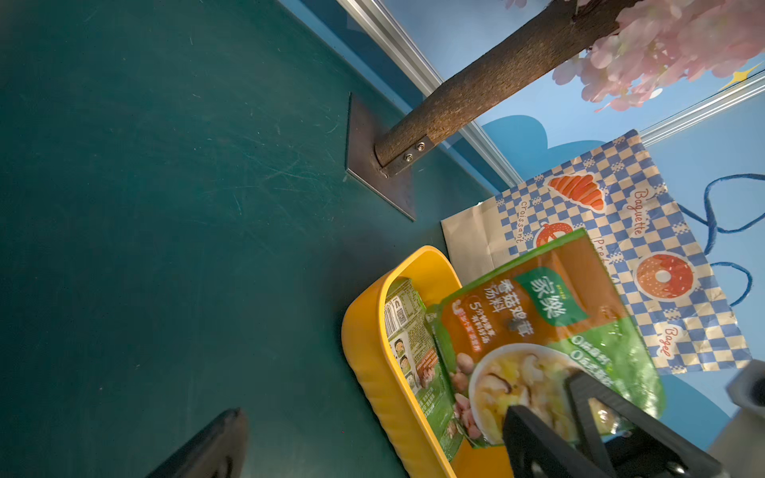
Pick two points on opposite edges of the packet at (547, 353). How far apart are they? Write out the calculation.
Actual size ≈ 16.8 cm
Edge pixels: (455, 394), (630, 317)
Size in pixels = √((630 - 455)² + (394 - 317)²) = 191 px
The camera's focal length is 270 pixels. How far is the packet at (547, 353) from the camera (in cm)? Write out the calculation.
Depth = focal length · actual size / size in pixels = 270 · 16.8 / 191 = 23.7 cm
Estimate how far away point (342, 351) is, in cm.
23.8
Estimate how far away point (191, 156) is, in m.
0.192
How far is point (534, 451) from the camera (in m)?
0.073
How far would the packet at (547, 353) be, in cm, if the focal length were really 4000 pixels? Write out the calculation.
Depth = focal length · actual size / size in pixels = 4000 · 16.8 / 191 = 351.8 cm
